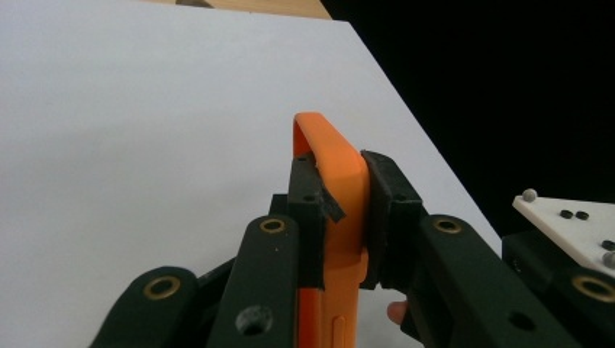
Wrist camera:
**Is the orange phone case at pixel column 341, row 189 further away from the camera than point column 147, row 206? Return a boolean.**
false

